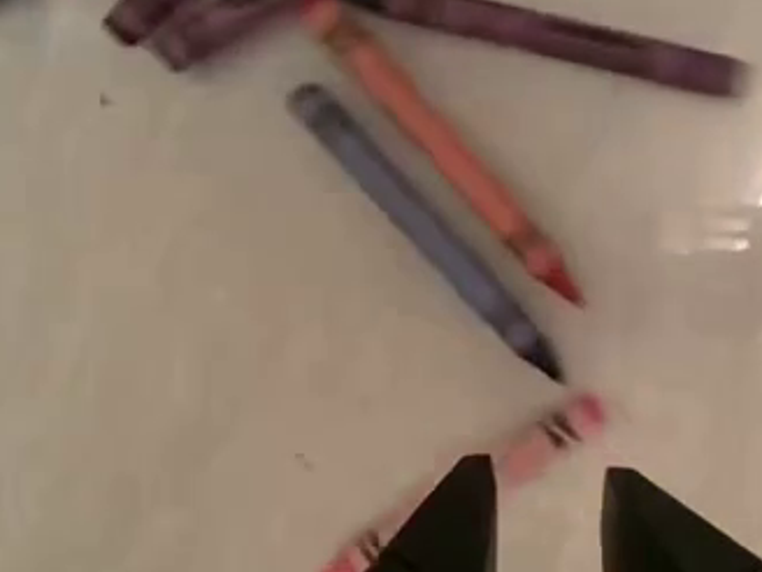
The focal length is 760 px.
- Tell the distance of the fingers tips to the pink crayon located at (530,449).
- 11.2 centimeters.
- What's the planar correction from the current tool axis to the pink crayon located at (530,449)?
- Right by 0.6 centimeters / down by 4.3 centimeters.
